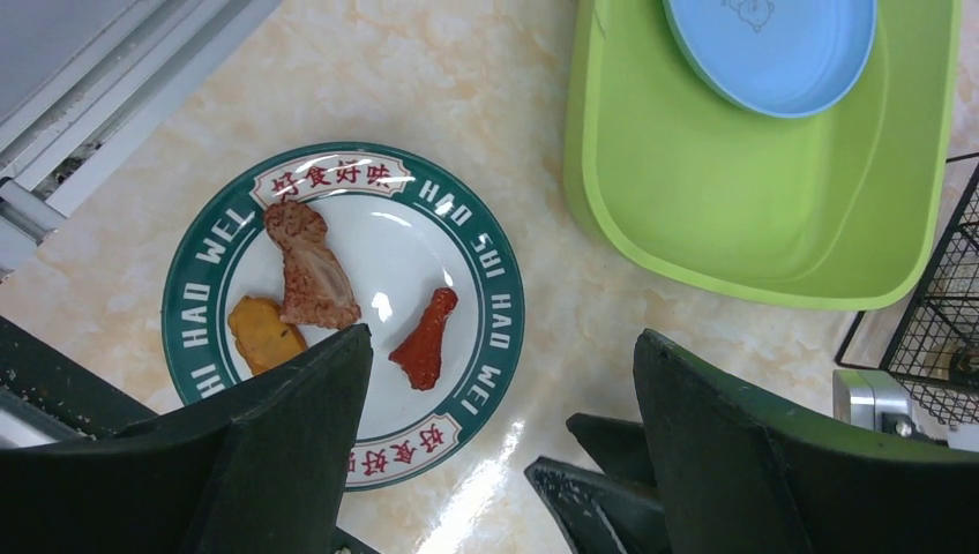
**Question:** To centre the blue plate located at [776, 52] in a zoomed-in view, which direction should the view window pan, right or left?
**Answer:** Right.

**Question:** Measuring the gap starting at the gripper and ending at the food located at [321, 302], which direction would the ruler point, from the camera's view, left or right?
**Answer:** Left.

